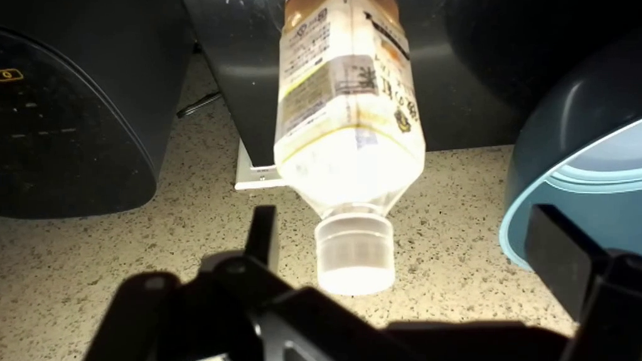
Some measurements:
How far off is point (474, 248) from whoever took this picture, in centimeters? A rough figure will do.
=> 48 cm.
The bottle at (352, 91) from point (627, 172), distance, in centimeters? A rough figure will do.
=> 38 cm.
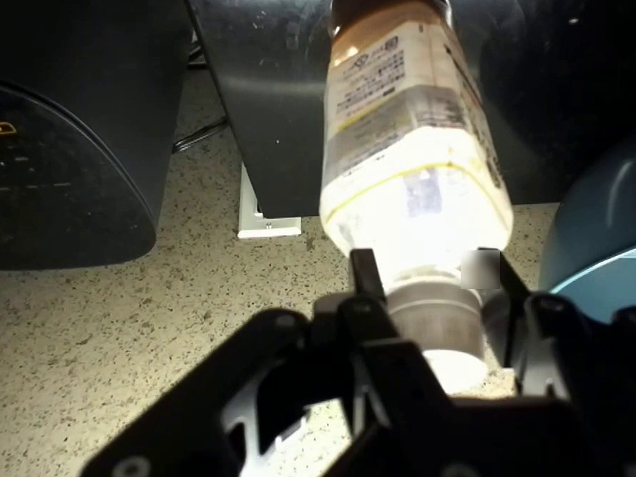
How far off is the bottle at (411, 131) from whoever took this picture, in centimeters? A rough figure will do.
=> 17 cm.
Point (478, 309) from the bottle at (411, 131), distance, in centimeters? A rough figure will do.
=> 6 cm.
